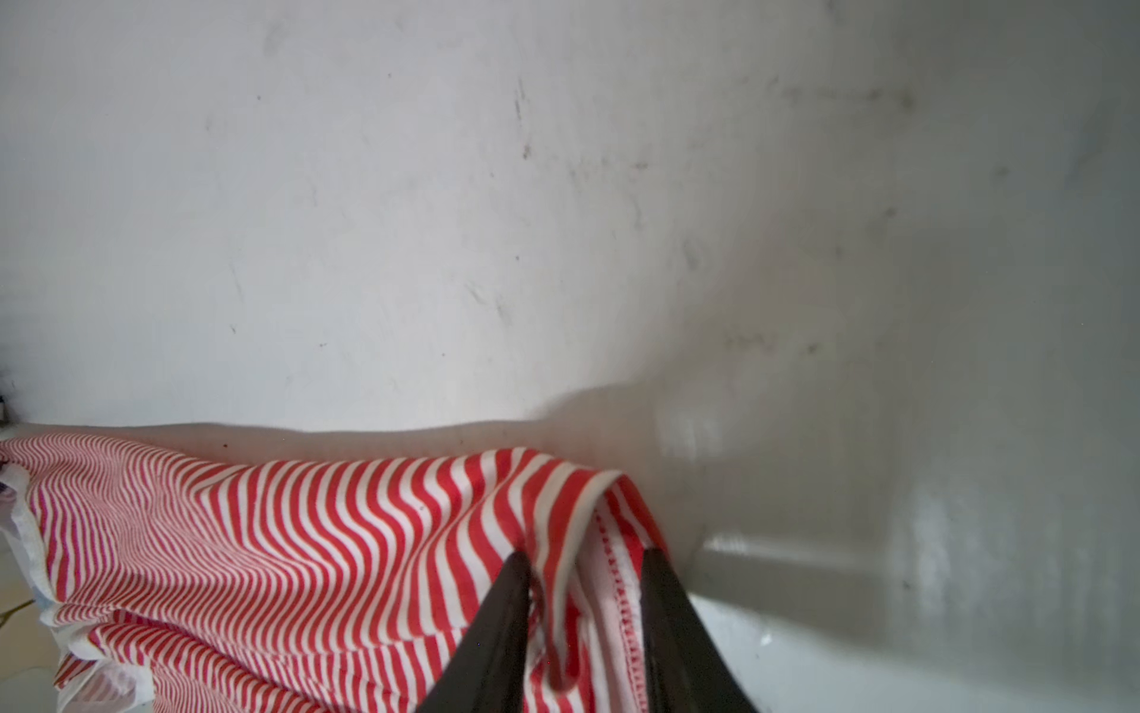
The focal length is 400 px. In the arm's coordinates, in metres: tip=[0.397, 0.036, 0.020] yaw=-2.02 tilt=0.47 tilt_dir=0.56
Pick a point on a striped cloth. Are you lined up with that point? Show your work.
Striped cloth: pixel (279, 585)
Spot straight below the gripper: (577, 574)
Gap right in the picture: about -0.138 m
Gap up in the picture: about -0.057 m
Picture right, in the arm's axes = (cos(yaw), sin(yaw)) = (cos(-2.02), sin(-2.02)) = (-0.434, -0.901)
Picture up, in the arm's axes = (-sin(yaw), cos(yaw)) = (0.901, -0.434)
Move = gap right * picture right + gap up * picture up = -0.138 * (-0.434, -0.901) + (-0.057) * (0.901, -0.434) = (0.009, 0.149) m
Target = tip + move = (0.397, 0.036) + (0.009, 0.149) = (0.406, 0.185) m
Distance to move = sqrt(0.009^2 + 0.149^2) = 0.149 m
Lined up (within 0.02 m)? 0.149 >= 0.02, so no
